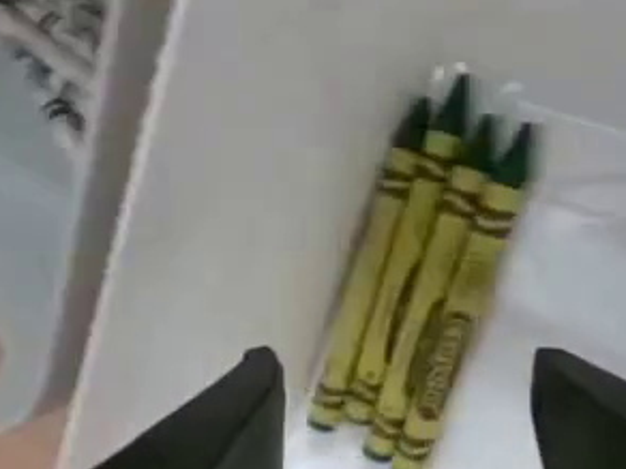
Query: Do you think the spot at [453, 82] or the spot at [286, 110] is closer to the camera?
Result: spot at [286, 110]
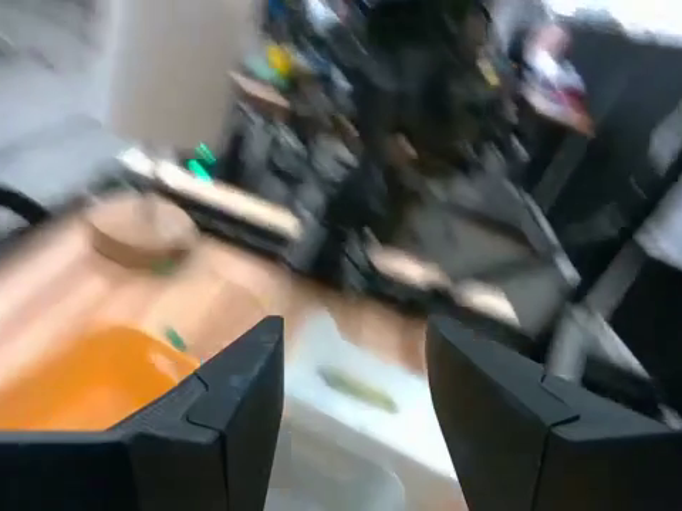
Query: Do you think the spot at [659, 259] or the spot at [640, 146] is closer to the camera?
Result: spot at [659, 259]
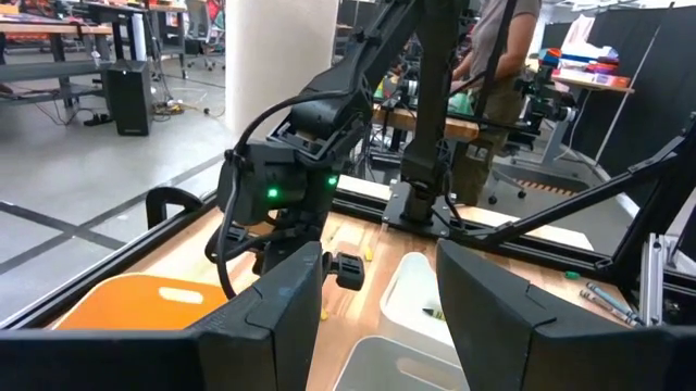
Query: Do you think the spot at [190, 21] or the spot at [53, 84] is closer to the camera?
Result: spot at [53, 84]
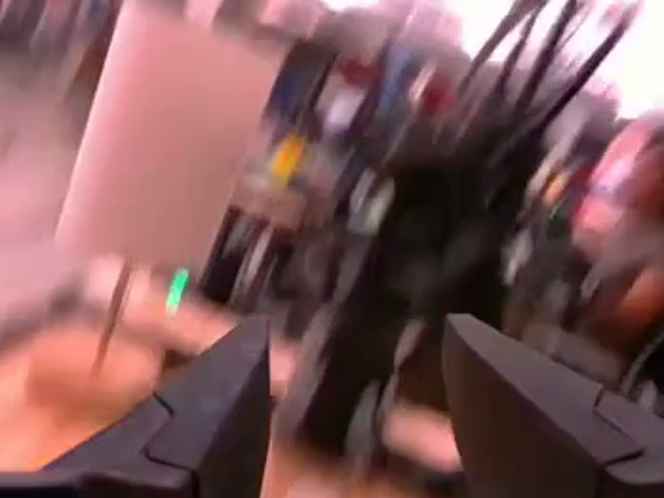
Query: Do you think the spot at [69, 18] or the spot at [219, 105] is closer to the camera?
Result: spot at [219, 105]
